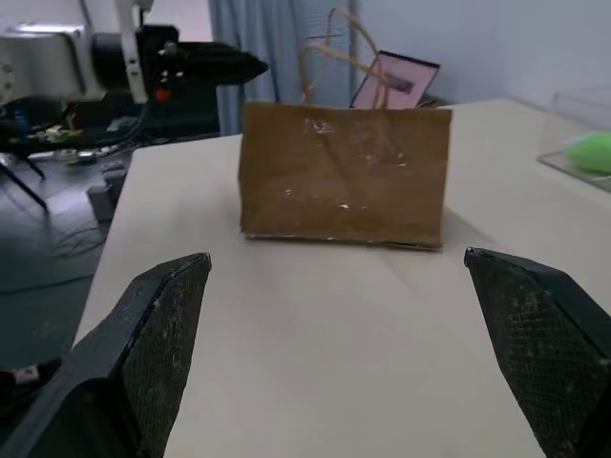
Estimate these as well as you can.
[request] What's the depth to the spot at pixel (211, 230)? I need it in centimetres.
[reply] It's 44.0cm away.
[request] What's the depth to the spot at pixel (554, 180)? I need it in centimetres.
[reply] It's 50.2cm away.
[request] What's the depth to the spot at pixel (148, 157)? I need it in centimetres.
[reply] It's 67.1cm away.
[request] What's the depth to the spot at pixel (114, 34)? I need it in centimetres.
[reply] It's 34.2cm away.
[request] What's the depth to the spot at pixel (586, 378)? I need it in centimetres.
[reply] It's 6.0cm away.
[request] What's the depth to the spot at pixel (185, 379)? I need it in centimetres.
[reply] It's 8.3cm away.
